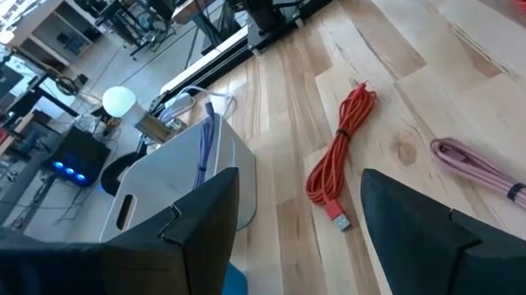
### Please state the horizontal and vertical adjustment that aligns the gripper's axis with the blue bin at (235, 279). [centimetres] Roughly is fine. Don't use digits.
five centimetres left, nineteen centimetres down

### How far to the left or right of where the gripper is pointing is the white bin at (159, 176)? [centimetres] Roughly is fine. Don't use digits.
nineteen centimetres left

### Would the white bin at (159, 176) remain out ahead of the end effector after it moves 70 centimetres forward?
no

